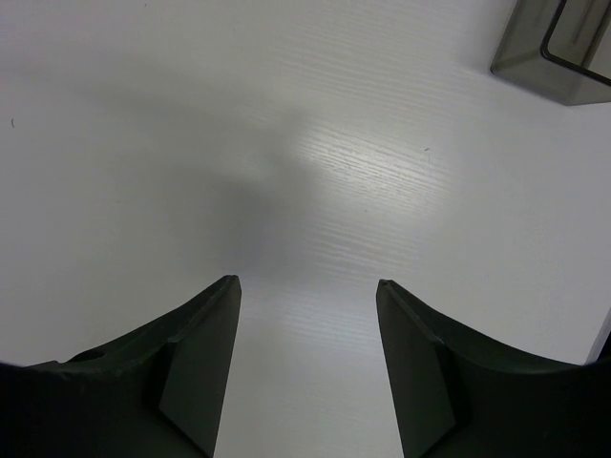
> Looking at this photo, is the surface at (387, 139) or the surface at (340, 385) farther from where the picture was taken?
The surface at (340, 385)
> distance from the surface at (469, 262) to the surface at (340, 385)? In m, please. Roughly is fine.
0.15 metres
> At what distance from the camera does the surface at (115, 350) appear? In m, please. Roughly is fine.
0.08 metres
> How far does the camera sit from the surface at (501, 108)? In m, please. Roughly is fine.
0.28 metres
> Say the depth of the surface at (129, 227). In m, please. Roughly is fine.
0.28 metres
> From the camera, how far is the surface at (469, 262)? In m, please. Roughly is fine.
0.30 metres
> Camera distance of the surface at (567, 162)? In m, please. Roughly is fine.
0.29 metres
